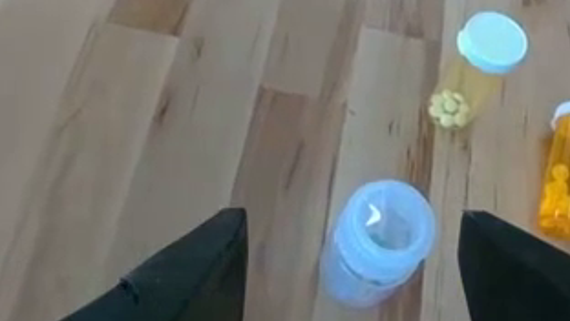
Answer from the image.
**Question:** is the bluish translucent bottle near <379, 241> closer than 34 centimeters to the camera
**Answer:** Yes.

**Question:** is the spot at pixel <148, 10> closer than 45 centimeters to the camera
**Answer:** Yes.

**Question:** is the spot at pixel <300, 177> closer than 10 centimeters to the camera
**Answer:** No.

**Question:** is the spot at pixel <260, 194> closer than 56 centimeters to the camera
**Answer:** Yes.

**Question:** is the spot at pixel <176, 258> closer than 4.6 centimeters to the camera
**Answer:** No.

**Question:** is the spot at pixel <492, 6> closer than 57 centimeters to the camera
**Answer:** Yes.

**Question:** Find the depth of the spot at pixel <523, 281>.
**Answer:** 8.2 centimeters, roughly.

**Question:** How far off is the spot at pixel <176, 258> from the bluish translucent bottle near <379, 241>?
**Answer:** The distance is about 12.9 centimeters.

